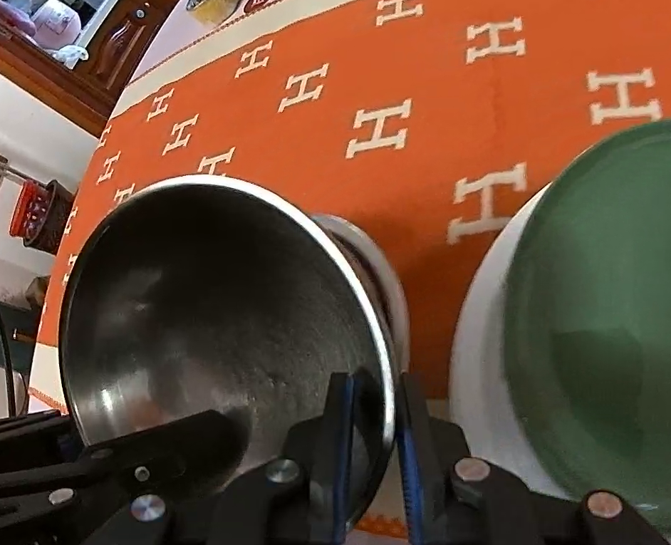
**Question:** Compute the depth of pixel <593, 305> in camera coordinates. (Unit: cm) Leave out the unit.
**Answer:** 16.2

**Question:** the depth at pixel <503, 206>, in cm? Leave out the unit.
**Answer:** 22.9

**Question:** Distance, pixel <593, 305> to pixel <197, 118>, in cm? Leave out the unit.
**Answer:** 43.4

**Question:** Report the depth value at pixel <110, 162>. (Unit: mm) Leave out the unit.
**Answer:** 555

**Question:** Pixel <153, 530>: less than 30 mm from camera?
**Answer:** no

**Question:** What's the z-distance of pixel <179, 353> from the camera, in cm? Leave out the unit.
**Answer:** 15.2

